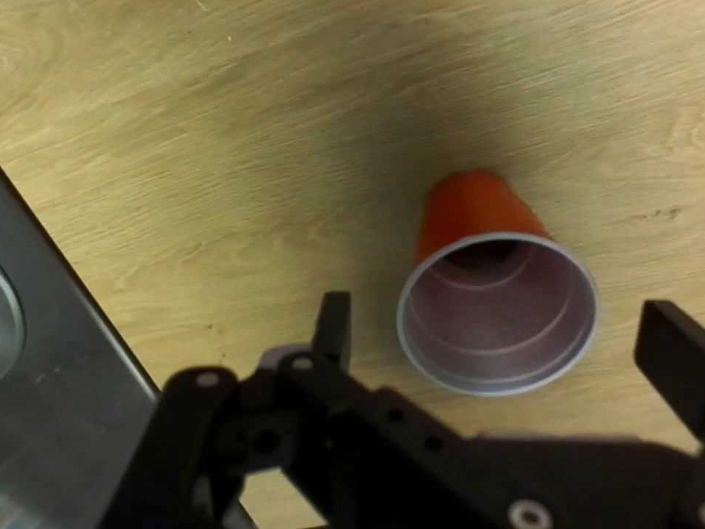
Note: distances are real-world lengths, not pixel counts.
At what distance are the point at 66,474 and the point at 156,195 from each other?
354 mm

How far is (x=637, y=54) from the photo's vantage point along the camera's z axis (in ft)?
1.020

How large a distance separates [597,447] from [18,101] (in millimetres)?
393

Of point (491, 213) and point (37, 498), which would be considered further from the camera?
point (37, 498)

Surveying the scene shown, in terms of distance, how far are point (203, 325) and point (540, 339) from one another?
27.3cm

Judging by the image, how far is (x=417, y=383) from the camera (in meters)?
0.456

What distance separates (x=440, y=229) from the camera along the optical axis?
0.268 m

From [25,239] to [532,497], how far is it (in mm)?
437

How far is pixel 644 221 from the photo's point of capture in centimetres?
36.3

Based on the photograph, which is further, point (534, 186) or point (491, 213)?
point (534, 186)

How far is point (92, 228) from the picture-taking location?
0.403 meters

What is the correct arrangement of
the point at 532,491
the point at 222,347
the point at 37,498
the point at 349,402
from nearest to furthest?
the point at 532,491 < the point at 349,402 < the point at 222,347 < the point at 37,498

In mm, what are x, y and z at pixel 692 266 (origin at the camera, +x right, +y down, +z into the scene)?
(246, 1, 377)

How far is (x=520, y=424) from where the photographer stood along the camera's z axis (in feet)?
1.540

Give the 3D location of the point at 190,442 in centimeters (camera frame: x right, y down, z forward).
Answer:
(-2.7, 3.0, 9.2)

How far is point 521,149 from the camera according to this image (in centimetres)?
34.6

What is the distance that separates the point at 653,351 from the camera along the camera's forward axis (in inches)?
5.79

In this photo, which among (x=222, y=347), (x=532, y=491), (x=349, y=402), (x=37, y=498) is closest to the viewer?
(x=532, y=491)

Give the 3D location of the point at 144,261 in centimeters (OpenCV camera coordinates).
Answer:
(-15.6, -0.2, 41.5)

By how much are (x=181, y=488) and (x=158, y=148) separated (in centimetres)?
32.2

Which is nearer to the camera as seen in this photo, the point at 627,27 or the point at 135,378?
the point at 627,27

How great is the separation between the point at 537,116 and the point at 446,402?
0.830 feet

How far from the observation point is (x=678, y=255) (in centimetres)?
37.4
